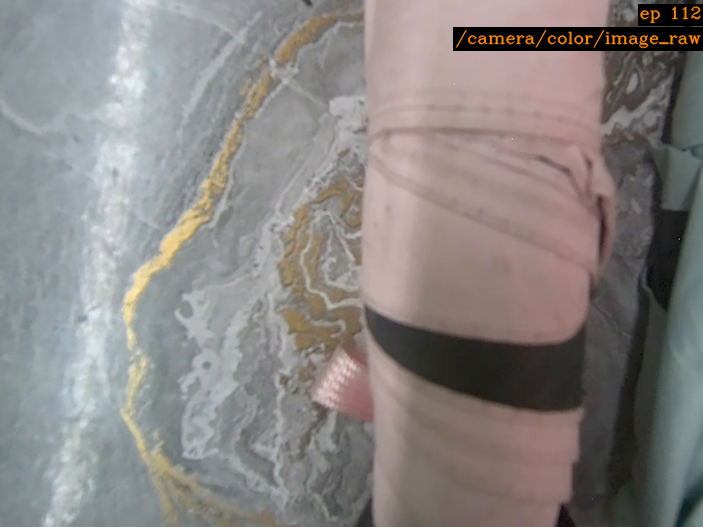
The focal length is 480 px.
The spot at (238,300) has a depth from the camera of 10.9cm.
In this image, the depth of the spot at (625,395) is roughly 11.6cm.
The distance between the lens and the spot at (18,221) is 10.6cm.
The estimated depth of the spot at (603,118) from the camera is 11.0cm.
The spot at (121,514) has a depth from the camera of 11.2cm.
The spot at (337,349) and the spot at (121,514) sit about 5.2cm from each other.
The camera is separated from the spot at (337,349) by 11.1cm.
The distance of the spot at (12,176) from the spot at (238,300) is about 4.5cm.
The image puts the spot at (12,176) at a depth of 10.6cm.
